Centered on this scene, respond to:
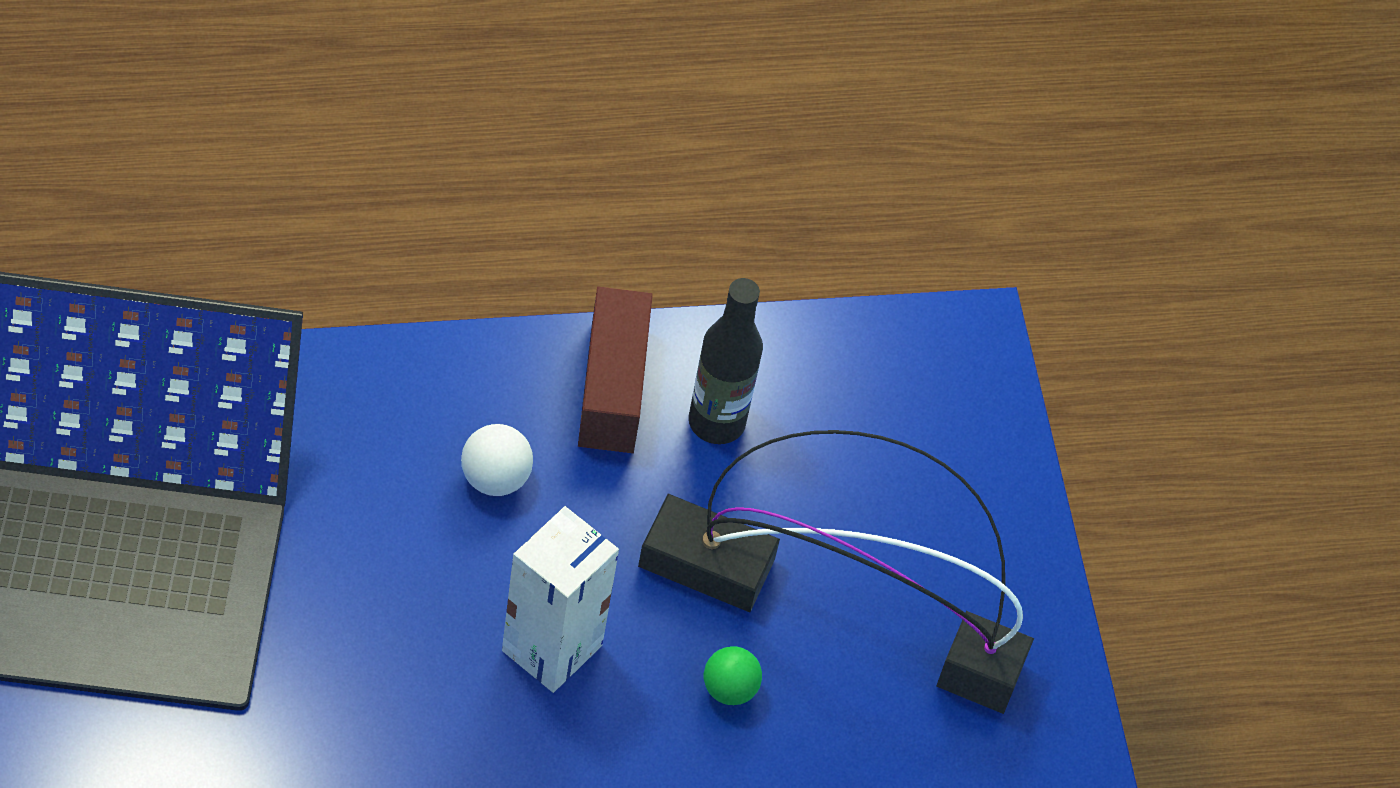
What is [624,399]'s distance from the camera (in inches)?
126.99

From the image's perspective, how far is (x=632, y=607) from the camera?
10.421 feet

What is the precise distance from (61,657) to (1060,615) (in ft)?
3.225

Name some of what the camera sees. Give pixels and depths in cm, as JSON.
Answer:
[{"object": "bottle", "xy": [728, 368], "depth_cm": 317.8}, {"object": "ball", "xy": [732, 675], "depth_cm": 308.6}]

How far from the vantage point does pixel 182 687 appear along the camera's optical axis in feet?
10.042

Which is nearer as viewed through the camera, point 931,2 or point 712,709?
point 712,709

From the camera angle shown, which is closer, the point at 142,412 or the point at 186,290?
the point at 142,412

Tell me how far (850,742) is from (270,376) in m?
0.665

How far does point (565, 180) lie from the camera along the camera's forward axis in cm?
433.7

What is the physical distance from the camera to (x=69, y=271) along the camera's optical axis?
164.11 inches

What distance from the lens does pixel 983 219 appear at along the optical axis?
14.364 feet

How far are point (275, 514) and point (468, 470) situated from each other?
195 mm

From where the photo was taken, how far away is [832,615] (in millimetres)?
3196

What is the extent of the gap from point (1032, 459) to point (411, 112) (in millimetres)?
1356

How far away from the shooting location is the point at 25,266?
13.665 ft

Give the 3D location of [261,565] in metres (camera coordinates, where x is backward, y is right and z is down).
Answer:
(-3.143, -0.428, 0.167)

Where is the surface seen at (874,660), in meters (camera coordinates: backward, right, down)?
(-3.173, 0.172, 0.263)

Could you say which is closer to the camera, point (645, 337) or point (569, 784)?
point (569, 784)
